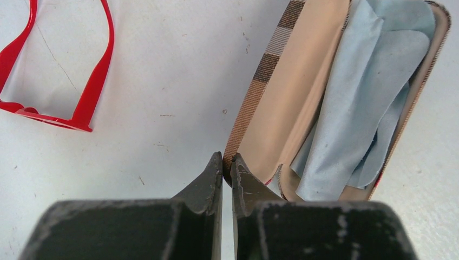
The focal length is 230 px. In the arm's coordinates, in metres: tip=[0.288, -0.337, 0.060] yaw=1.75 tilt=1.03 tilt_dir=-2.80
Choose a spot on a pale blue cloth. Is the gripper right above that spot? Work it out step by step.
Pale blue cloth: at (387, 33)
Spot straight below the gripper: (244, 159)
Offset right in the image ~ 0.108 m
Offset up in the image ~ 0.085 m
Image right, in the arm's axes = (cos(yaw), sin(yaw)) = (cos(1.75), sin(1.75)) = (-0.178, 0.984)
Image up, in the arm's axes = (-sin(yaw), cos(yaw)) = (-0.984, -0.178)
Move = offset right * image right + offset up * image up = 0.108 * (-0.178, 0.984) + 0.085 * (-0.984, -0.178) = (-0.103, 0.091) m
Target = tip + move = (0.288, -0.337) + (-0.103, 0.091) = (0.185, -0.246) m
Length of the move = sqrt((-0.103)**2 + 0.091**2) = 0.137 m
Lined up (within 0.02 m)? 0.137 >= 0.02, so no
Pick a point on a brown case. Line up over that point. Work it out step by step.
Brown case: at (277, 114)
Spot straight below the gripper: (244, 159)
Offset right in the image ~ 0.031 m
Offset up in the image ~ 0.031 m
Image right, in the arm's axes = (cos(yaw), sin(yaw)) = (cos(1.75), sin(1.75)) = (-0.178, 0.984)
Image up, in the arm's axes = (-sin(yaw), cos(yaw)) = (-0.984, -0.178)
Move = offset right * image right + offset up * image up = 0.031 * (-0.178, 0.984) + 0.031 * (-0.984, -0.178) = (-0.036, 0.025) m
Target = tip + move = (0.288, -0.337) + (-0.036, 0.025) = (0.252, -0.312) m
Length of the move = sqrt((-0.036)**2 + 0.025**2) = 0.044 m
Lined up before the move (within 0.02 m)? 0.044 >= 0.02, so no
